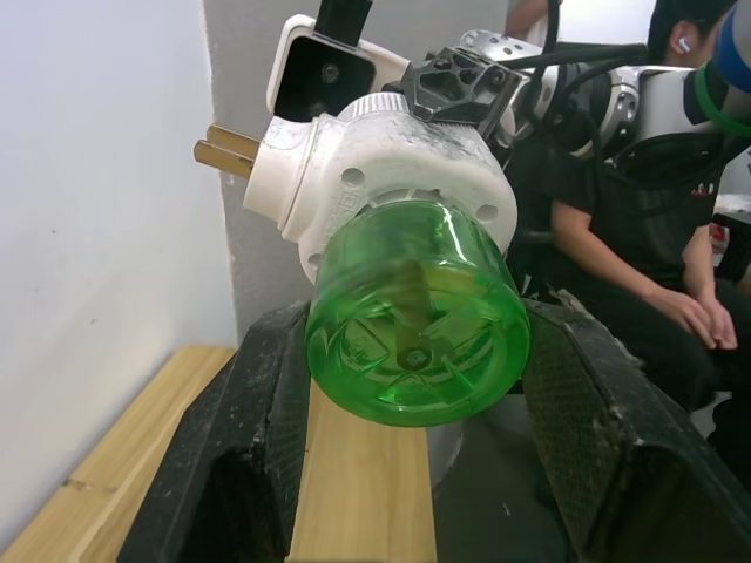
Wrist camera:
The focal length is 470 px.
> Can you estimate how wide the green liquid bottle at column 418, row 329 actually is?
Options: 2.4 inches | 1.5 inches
1.5 inches
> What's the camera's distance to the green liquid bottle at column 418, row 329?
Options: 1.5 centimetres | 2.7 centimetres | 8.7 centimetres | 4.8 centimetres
8.7 centimetres
